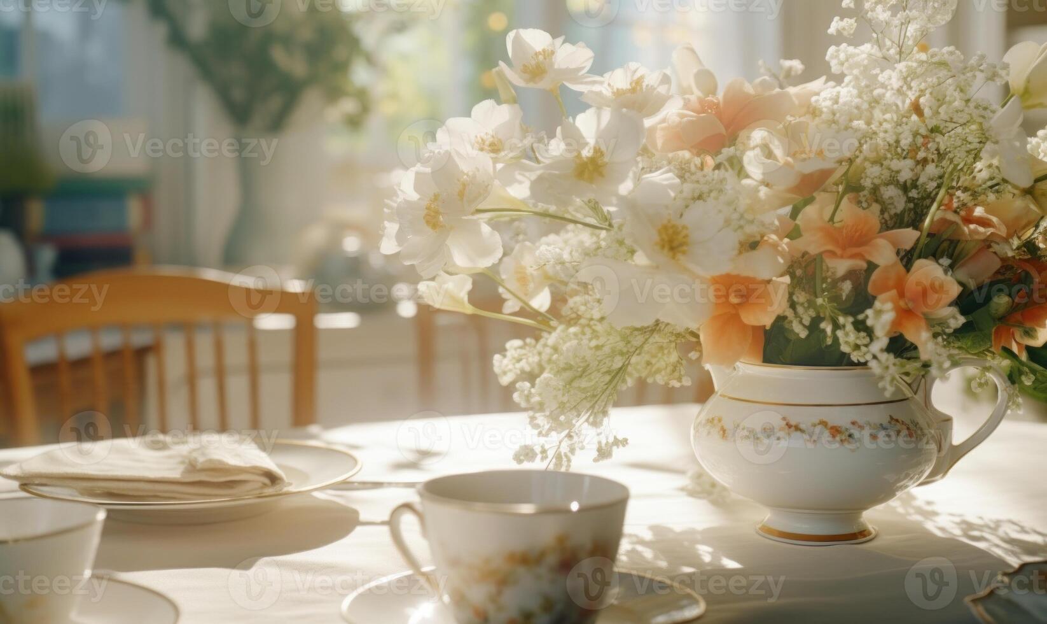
How far is the white flower at (647, 294) located from the white plate at (222, 510)?
=> 13.1 inches
How much is the distance from the white porcelain vase at (827, 444) to the flower stem at (541, 215)?
=> 8.9 inches
How far would I have to move to get from the spot at (1002, 128) to the spot at (963, 235) in a straight line?
=> 3.1 inches
Which is the more distant of the white porcelain vase and the spot at (11, 312)?
=> the spot at (11, 312)
What's the depth of the flower stem at (541, 215) in this frame?
=> 37.6 inches
How far is the white plate at (222, 510) from where the picture was taken?
=> 40.4 inches
What distance separates the spot at (11, 312) from the spot at (755, 422)?
=> 31.9 inches
How far is the white flower at (647, 294) from where the picture was taken?
=> 35.6 inches
